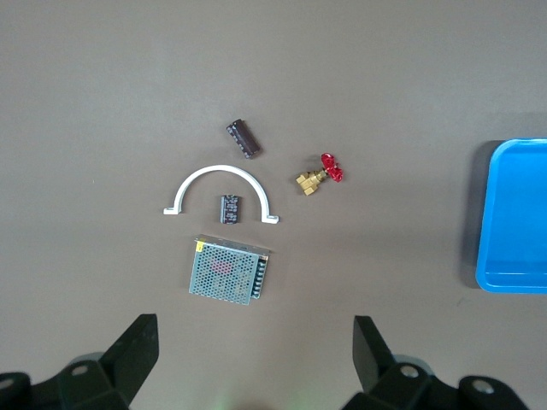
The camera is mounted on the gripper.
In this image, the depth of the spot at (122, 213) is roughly 24 in.
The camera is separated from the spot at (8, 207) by 24 in.
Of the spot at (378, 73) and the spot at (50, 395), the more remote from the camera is the spot at (378, 73).
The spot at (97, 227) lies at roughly 24 in from the camera.
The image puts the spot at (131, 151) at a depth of 23 in.
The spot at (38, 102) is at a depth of 22 in.
